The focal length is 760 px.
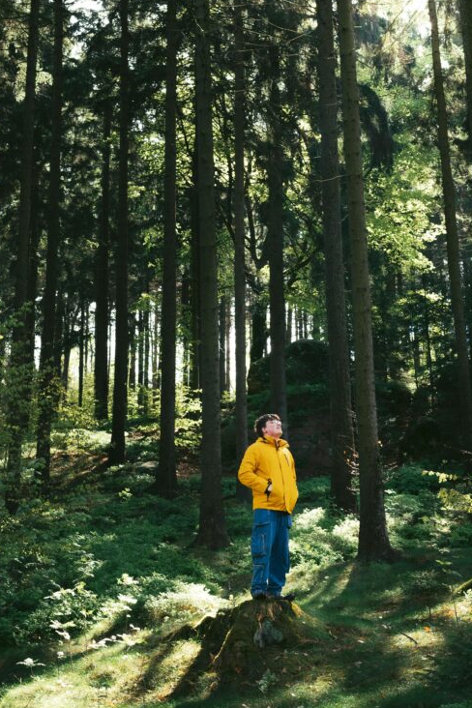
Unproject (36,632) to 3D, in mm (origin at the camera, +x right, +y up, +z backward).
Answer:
(-2386, -3331, -9241)

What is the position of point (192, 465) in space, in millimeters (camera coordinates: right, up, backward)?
(-1361, -3560, -24372)

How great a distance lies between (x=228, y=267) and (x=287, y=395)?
7.35m

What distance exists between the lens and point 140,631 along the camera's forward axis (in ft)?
30.2

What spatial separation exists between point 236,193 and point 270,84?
3019 mm

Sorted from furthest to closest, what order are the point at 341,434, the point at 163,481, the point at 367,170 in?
the point at 367,170, the point at 163,481, the point at 341,434

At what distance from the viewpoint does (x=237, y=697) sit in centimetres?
685

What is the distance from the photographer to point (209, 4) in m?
16.2

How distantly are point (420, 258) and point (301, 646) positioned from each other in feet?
70.5

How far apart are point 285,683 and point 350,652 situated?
851mm

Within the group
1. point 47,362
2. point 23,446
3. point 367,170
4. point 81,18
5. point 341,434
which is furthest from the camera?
point 367,170

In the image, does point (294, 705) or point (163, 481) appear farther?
point (163, 481)

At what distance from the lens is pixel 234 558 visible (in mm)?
13436

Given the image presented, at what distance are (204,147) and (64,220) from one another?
12.5m

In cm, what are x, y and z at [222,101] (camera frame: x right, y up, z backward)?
(-34, 682, -2064)

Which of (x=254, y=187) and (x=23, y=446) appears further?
(x=254, y=187)

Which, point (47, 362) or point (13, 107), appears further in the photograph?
point (13, 107)

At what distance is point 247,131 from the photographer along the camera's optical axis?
65.1ft

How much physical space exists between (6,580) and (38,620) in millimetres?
619

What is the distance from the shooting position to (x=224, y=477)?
21.6 metres

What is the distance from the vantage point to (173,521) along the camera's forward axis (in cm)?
1630

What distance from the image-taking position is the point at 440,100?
19.1 m

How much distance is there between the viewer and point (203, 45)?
1499 centimetres
